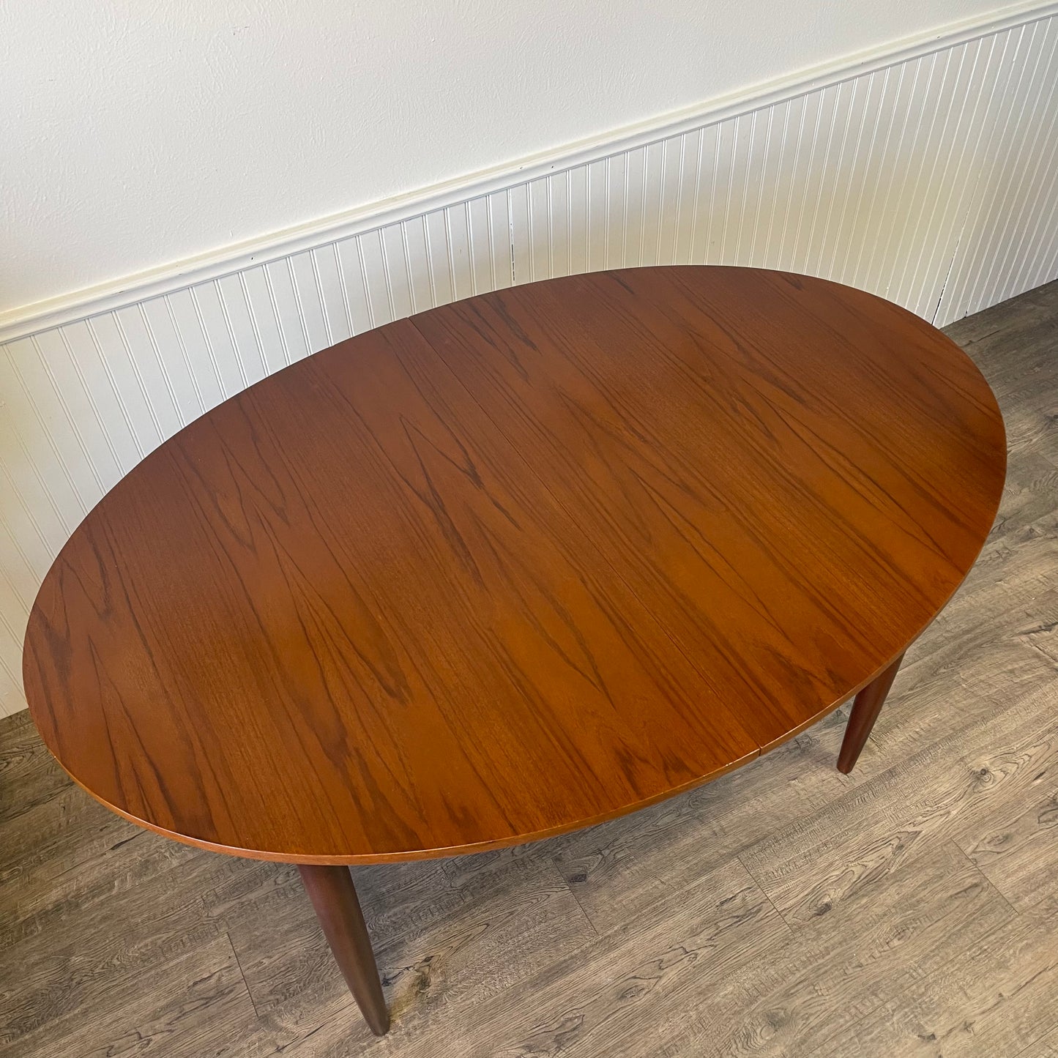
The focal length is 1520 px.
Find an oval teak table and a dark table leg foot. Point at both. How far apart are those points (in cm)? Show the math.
Oval teak table: at (513, 570), depth ≈ 245.4 cm
Dark table leg foot: at (348, 937), depth ≈ 250.6 cm
Offset across the image ≈ 66.5 cm
Depth offset = 250.6 - 245.4 = 5.2 cm
Distance = √(offset across the image² + depth offset²) = √(66.5² + 5.2²) = 66.7 cm
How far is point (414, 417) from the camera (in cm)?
273.0
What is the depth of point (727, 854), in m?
3.002
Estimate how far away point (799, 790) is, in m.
3.111
